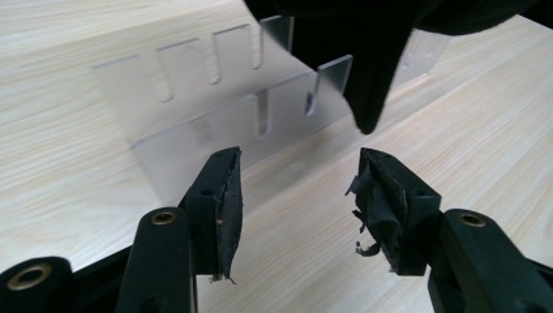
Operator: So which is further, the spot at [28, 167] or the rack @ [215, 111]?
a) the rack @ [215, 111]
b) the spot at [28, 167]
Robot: b) the spot at [28, 167]
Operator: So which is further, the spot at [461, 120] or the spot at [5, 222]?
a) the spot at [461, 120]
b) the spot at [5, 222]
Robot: a) the spot at [461, 120]
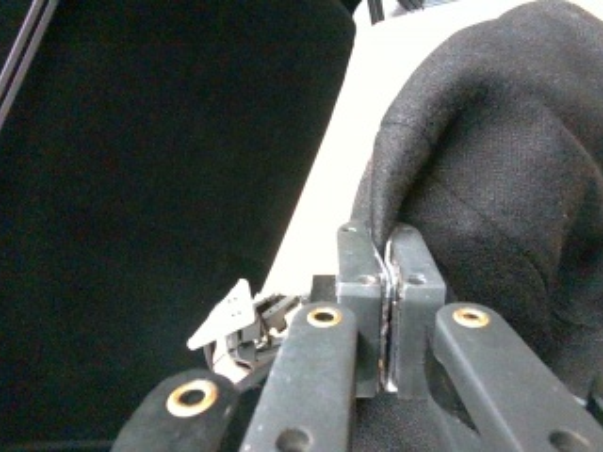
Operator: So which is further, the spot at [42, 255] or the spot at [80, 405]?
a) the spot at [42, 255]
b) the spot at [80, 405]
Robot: b) the spot at [80, 405]
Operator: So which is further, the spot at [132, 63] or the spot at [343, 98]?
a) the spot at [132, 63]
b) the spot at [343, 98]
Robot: a) the spot at [132, 63]
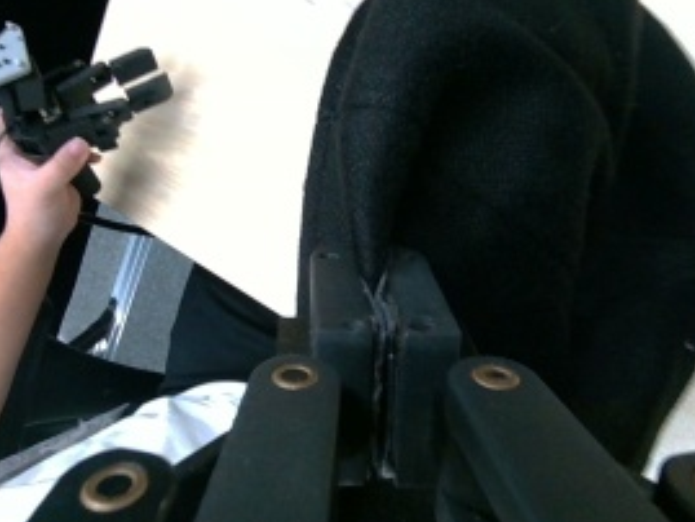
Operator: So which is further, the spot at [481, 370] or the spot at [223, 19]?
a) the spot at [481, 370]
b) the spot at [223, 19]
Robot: b) the spot at [223, 19]
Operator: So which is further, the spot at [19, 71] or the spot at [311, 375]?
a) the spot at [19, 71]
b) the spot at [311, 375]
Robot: a) the spot at [19, 71]
